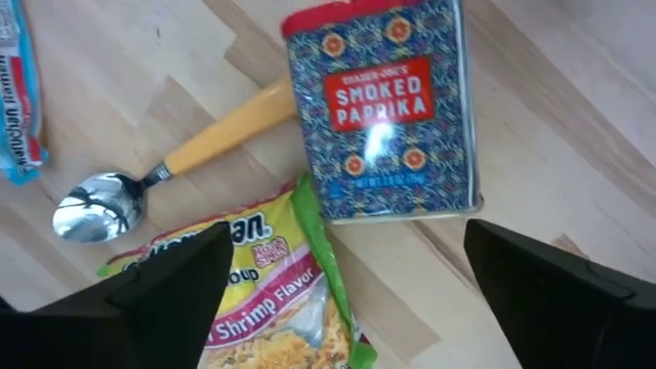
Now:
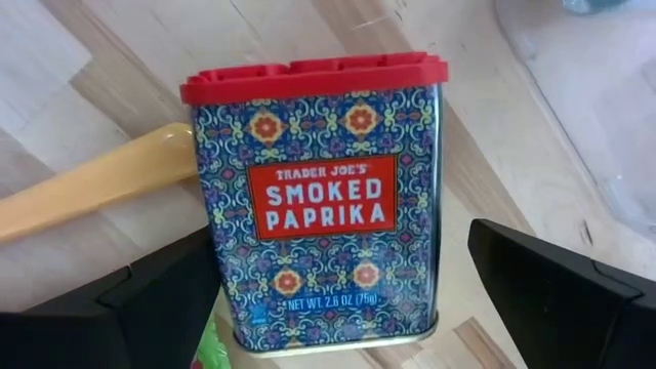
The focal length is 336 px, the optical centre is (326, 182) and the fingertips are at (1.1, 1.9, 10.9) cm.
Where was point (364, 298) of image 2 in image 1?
[414, 178]
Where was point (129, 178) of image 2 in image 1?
[261, 116]
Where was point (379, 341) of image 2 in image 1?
[428, 215]
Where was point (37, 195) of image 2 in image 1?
[206, 135]
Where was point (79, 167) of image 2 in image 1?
[230, 114]
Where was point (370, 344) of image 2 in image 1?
[420, 217]
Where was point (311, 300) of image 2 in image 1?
[372, 180]
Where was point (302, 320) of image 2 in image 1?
[366, 195]
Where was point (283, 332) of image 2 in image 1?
[352, 205]
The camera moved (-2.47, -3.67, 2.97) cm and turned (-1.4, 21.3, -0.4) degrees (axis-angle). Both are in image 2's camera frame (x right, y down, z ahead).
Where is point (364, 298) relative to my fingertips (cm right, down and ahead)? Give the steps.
In image 1: (414, 178)
Lens distortion: small
Corrected for the turn = (414, 178) rotated by (1.4, -21.3, 0.4) degrees = (287, 170)
Shift in y = 170 - 298 = -128 px
Pixels from centre = 170 - 182 = -12 px
Depth = (focal length * move down - pixels from centre * move ahead) / shift = (336 * (-3.67) - (-12) * 2.97) / (-128) = (-1233.12 - (-35.64)) / (-128) = -1197.48 / (-128) = 9.4 cm
Right of the camera = (x - centre x) * depth / focal length = (364 - 326) * 9.4 / 336 = 1.1 cm
Down from the camera = (y - centre y) * depth / focal length = (298 - 182) * 9.4 / 336 = 3.2 cm
From the fingertips = (right, down, depth) - fingertips = (1.1, 3.2, 9.4) - (1.1, 1.9, 10.9) = (0.0, 1.3, -1.5) cm
If I closed now, would that point be between the fingertips? yes
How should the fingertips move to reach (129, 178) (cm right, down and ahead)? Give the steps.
In image 1: (261, 116)
Lens distortion: small
Corrected for the turn = (261, 116) rotated by (1.4, -21.3, 0.4) degrees = (114, 95)
Shift in y = 95 - 178 = -83 px
Pixels from centre = 95 - 182 = -87 px
Depth = (focal length * move down - pixels from centre * move ahead) / shift = (336 * (-3.67) - (-87) * 2.97) / (-83) = (-1233.12 - (-258.39)) / (-83) = -974.73 / (-83) = 11.7 cm
Right of the camera = (x - centre x) * depth / focal length = (129 - 326) * 11.7 / 336 = -6.9 cm
Down from the camera = (y - centre y) * depth / focal length = (178 - 182) * 11.7 / 336 = -0.1 cm
From the fingertips = (right, down, depth) - fingertips = (-6.9, -0.1, 11.7) - (1.1, 1.9, 10.9) = (-8.0, -2.0, 0.8) cm
If I closed now, would that point be between the fingertips? no
